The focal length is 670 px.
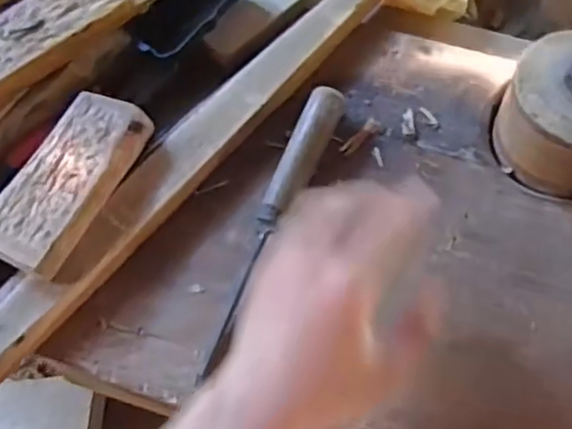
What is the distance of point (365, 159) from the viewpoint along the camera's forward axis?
0.529m

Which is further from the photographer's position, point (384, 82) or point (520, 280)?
point (384, 82)

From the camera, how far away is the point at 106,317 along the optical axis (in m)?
0.492

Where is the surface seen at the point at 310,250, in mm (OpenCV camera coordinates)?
(14, 20, 379)

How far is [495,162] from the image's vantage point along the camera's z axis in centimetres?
51.9

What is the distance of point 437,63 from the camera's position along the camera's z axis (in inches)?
22.13

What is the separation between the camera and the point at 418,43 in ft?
1.880

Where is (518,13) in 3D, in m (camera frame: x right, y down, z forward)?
(0.244, -0.210, 0.682)

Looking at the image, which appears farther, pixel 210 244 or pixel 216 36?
pixel 216 36

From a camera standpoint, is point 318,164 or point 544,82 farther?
point 318,164

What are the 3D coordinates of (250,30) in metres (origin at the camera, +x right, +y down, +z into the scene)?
(-0.031, -0.161, 0.575)

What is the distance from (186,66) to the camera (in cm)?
56.0

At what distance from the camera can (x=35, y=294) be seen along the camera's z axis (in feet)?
1.551

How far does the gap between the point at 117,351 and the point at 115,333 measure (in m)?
0.012

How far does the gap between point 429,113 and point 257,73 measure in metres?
0.145

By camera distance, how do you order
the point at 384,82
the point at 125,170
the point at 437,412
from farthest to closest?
the point at 384,82 > the point at 125,170 > the point at 437,412

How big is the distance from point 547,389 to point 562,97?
196 mm

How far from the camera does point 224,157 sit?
0.524 meters

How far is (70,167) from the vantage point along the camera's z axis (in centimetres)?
48.6

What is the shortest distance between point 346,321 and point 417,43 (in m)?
0.304

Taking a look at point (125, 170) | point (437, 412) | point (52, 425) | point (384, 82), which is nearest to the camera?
point (437, 412)

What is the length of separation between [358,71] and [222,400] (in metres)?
0.307

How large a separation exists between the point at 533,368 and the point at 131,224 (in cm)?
29.5
